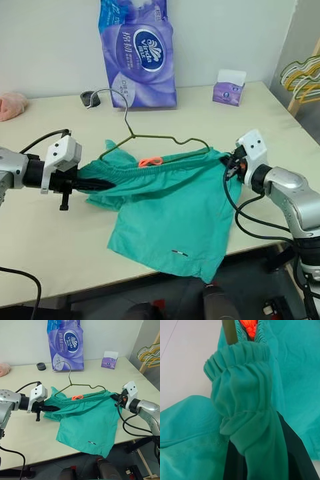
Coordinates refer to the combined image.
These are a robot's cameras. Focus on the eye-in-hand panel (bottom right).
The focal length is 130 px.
If you measured from the camera, would the spot at (x=235, y=367) or the spot at (x=179, y=334) be closer?
spot at (x=235, y=367)
Give the depth of the spot at (x=190, y=336) relative to the camera. Give it in millimeters. Number only.
293
Going by depth from the camera, is the spot at (x=254, y=370) the nearer one relative to the spot at (x=181, y=342)?
Yes
depth check: the spot at (x=310, y=434) vs the spot at (x=216, y=368), which is farther
spot at (x=310, y=434)
